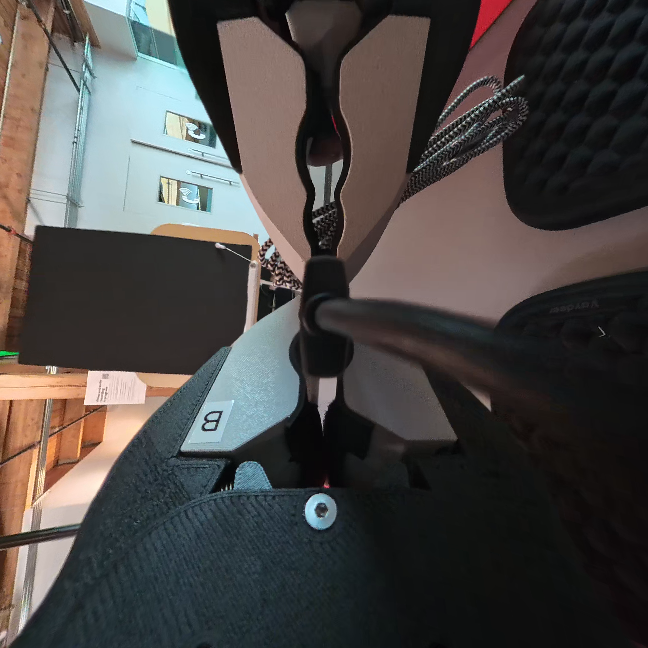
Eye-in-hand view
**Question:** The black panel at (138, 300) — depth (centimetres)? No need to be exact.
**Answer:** Around 57 centimeters.

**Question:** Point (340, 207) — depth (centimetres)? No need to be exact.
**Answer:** Around 11 centimeters.

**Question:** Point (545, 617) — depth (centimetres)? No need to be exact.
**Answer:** Around 4 centimeters.

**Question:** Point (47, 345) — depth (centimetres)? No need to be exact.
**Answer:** Around 56 centimeters.

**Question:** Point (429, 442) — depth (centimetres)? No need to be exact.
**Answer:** Around 6 centimeters.

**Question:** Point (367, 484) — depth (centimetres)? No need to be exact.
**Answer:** Around 6 centimeters.

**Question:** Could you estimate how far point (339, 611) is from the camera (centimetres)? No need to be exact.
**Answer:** The camera is 4 centimeters from point (339, 611).

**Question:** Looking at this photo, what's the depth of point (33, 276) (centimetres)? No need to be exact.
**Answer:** Approximately 56 centimeters.

